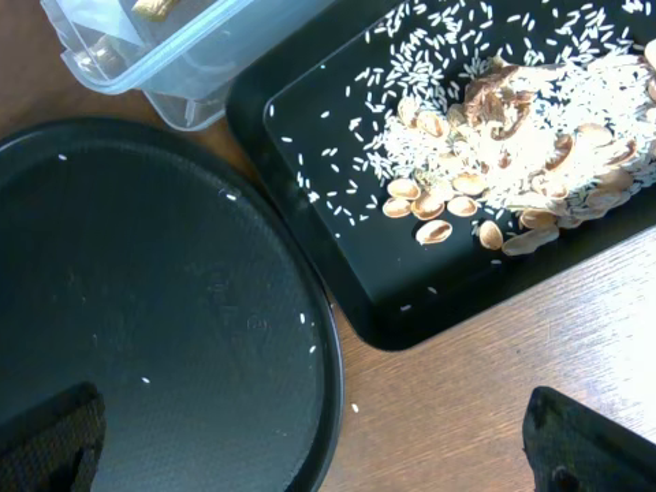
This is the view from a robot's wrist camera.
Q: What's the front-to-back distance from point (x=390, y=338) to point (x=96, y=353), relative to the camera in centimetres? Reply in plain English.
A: 6.3 cm farther.
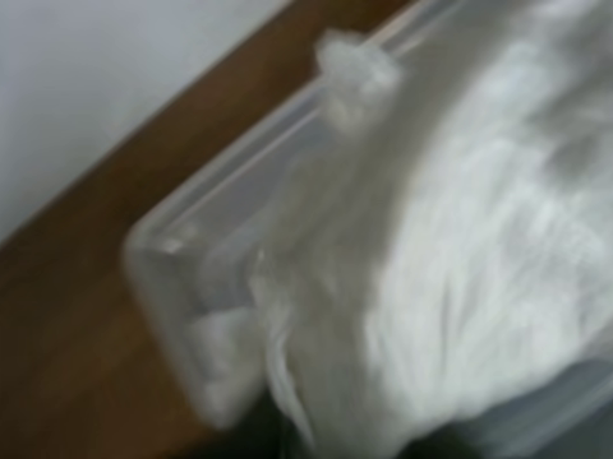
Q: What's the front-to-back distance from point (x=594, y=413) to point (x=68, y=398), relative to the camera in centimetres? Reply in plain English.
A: 9.8 cm farther.
